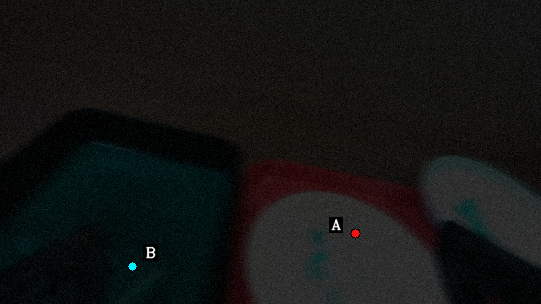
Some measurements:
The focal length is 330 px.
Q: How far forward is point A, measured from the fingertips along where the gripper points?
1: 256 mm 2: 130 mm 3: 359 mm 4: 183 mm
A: 4: 183 mm
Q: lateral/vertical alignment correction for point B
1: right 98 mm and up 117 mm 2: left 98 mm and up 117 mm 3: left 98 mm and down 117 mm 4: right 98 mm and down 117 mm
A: 3: left 98 mm and down 117 mm
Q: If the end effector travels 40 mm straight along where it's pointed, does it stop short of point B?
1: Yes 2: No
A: 1: Yes
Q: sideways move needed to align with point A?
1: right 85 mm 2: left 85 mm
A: 1: right 85 mm
